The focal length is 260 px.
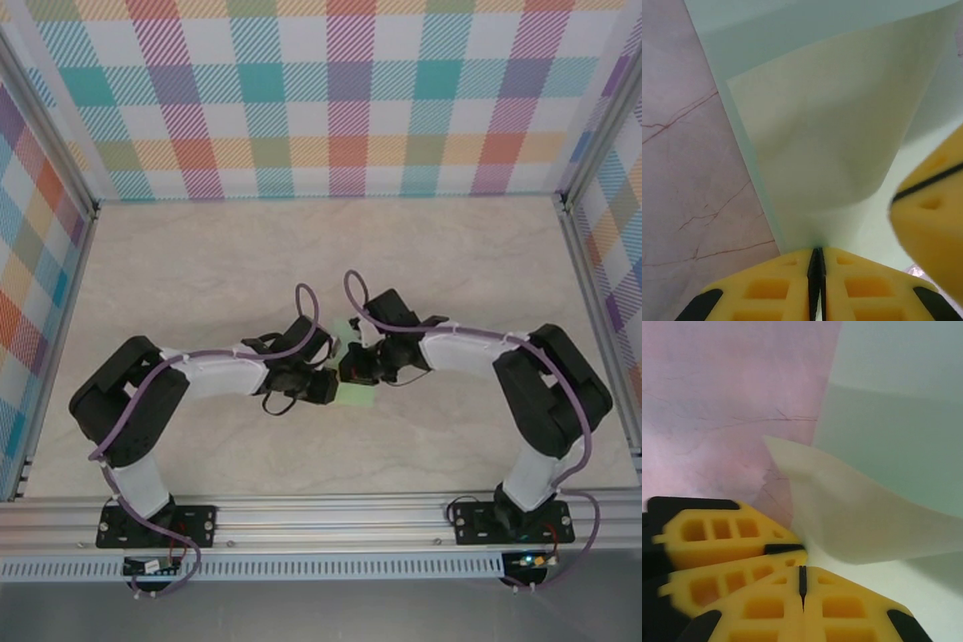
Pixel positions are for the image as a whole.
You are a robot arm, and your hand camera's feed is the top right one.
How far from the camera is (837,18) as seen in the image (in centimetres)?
8.8

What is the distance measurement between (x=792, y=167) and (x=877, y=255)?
0.05m

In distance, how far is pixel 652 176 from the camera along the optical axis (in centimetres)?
7.5

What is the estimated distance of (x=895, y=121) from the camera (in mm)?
99

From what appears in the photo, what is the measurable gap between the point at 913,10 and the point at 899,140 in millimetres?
49

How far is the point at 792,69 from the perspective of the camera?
8.4 centimetres

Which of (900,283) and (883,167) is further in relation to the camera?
(883,167)

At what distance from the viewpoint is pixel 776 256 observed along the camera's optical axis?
8.8 centimetres

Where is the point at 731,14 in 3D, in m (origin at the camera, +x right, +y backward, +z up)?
(-0.021, -0.077, 0.043)

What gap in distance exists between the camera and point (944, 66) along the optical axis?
0.10 metres

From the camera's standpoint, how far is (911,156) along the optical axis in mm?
103

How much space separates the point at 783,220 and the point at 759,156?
2.3 centimetres

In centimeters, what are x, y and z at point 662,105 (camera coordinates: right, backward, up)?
(-3.9, -7.4, 1.5)

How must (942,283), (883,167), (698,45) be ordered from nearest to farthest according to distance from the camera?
(942,283)
(698,45)
(883,167)

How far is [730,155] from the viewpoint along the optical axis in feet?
0.27

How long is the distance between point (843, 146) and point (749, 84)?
0.123ft

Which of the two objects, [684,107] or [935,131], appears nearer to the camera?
[684,107]

